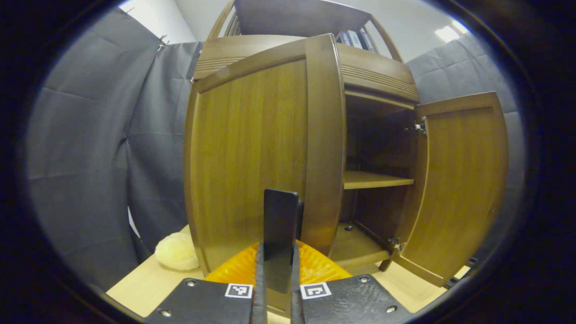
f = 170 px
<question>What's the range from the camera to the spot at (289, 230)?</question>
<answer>The spot at (289, 230) sits 11.1 centimetres from the camera.</answer>
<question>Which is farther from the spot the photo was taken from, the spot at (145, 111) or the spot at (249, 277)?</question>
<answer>In terms of distance to the camera, between the spot at (145, 111) and the spot at (249, 277) the larger belongs to the spot at (145, 111).</answer>
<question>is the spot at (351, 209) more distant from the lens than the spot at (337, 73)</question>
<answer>Yes.</answer>
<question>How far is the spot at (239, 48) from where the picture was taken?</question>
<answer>The range from the camera to the spot at (239, 48) is 27.2 centimetres.</answer>
